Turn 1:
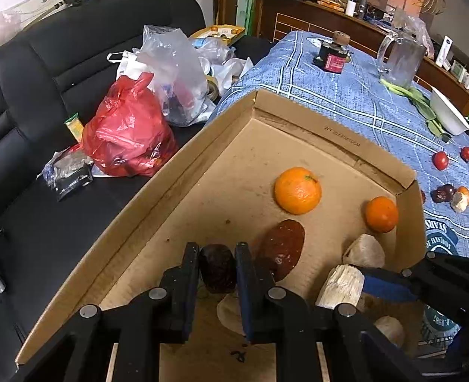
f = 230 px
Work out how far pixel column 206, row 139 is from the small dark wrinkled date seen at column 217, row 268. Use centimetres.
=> 10 cm.
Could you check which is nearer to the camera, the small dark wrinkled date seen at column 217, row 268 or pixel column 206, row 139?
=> The small dark wrinkled date seen at column 217, row 268.
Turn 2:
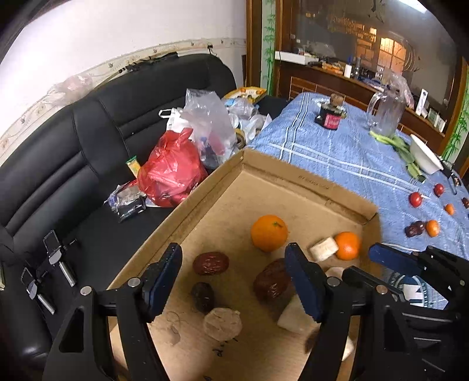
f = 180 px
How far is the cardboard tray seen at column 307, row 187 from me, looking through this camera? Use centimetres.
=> 22 cm.
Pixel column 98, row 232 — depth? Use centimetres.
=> 58 cm.
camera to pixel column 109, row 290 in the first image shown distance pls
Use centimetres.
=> 12 cm.
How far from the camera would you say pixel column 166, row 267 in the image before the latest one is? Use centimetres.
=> 14 cm.
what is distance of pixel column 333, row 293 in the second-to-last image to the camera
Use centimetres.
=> 12 cm.
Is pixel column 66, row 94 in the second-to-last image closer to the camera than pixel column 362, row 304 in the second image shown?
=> No.
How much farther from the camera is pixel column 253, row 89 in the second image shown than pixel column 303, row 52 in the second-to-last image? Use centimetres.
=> 71 cm.
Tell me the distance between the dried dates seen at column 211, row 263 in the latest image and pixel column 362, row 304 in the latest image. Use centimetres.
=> 12 cm.
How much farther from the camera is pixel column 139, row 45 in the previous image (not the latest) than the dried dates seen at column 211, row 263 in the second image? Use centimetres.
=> 61 cm.
